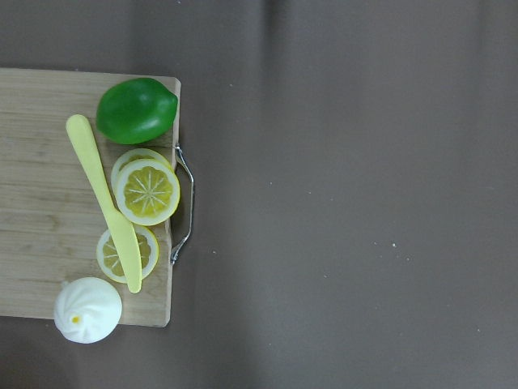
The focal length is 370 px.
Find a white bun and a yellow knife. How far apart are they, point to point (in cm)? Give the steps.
White bun: at (88, 309), depth: about 32.4 cm
Yellow knife: at (105, 195), depth: about 34.3 cm
Gap across the image: about 9.9 cm
Depth gap = 34.3 - 32.4 = 1.9 cm
Distance = sqrt(gap across the image^2 + depth gap^2) = sqrt(9.9^2 + 1.9^2) = 10.1 cm
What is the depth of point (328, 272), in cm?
37.1
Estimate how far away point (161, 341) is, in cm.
37.9
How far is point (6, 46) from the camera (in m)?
0.36
